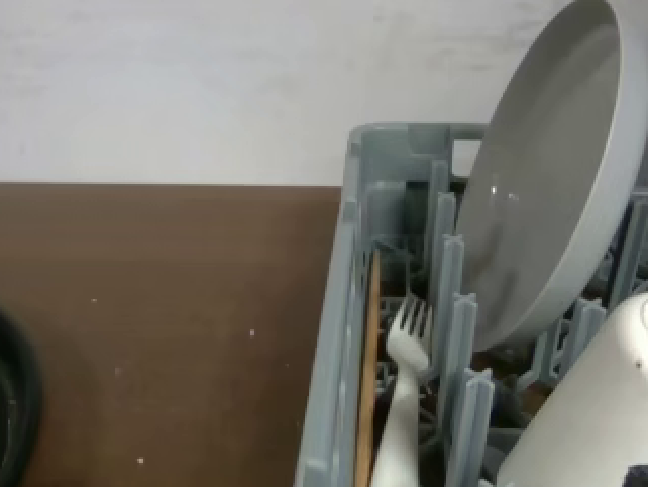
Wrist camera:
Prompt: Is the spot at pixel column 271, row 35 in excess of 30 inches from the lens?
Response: no

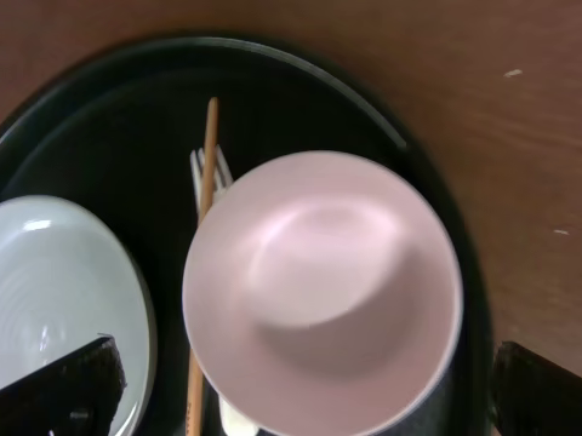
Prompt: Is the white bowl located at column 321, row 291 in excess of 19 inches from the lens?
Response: no

